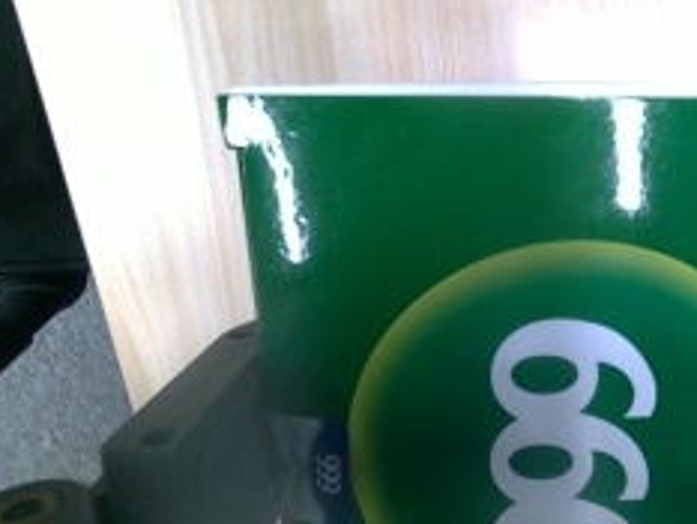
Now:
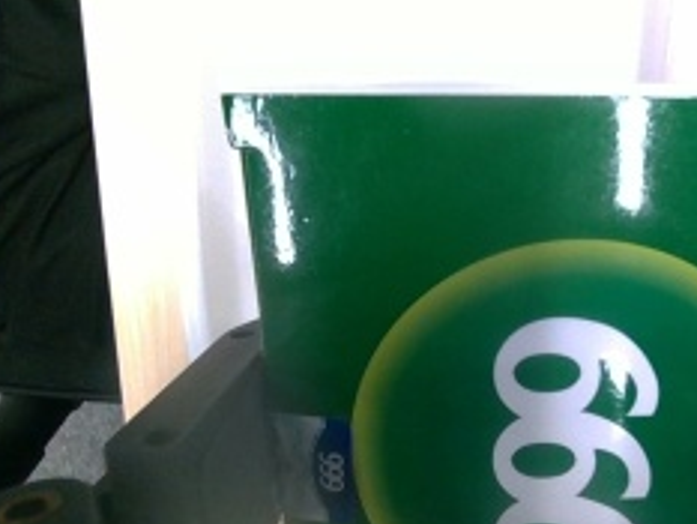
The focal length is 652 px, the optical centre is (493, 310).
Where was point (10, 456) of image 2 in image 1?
out of view
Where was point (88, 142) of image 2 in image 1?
out of view
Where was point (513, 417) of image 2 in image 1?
moved
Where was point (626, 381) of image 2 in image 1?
moved
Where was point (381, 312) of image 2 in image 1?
moved
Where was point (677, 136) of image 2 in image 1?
moved
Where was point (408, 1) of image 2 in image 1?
out of view
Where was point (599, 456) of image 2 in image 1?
moved
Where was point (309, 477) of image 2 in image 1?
moved
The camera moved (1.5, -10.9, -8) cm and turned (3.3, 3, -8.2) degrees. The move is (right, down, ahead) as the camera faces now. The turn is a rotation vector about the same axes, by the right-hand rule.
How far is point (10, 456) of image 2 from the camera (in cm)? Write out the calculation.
In image 1: out of view, so can't triangulate
Estimated depth ≈ 46.6 cm
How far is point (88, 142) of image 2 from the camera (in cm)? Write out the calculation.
In image 1: out of view, so can't triangulate
Estimated depth ≈ 35.4 cm
